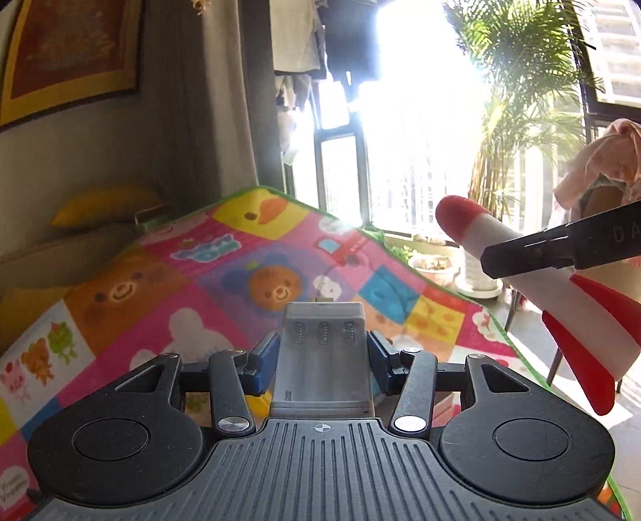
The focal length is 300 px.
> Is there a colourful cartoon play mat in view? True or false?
True
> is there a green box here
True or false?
False
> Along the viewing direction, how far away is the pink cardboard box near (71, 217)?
No pink cardboard box in view, so I can't say.
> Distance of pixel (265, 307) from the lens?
0.442m or so.
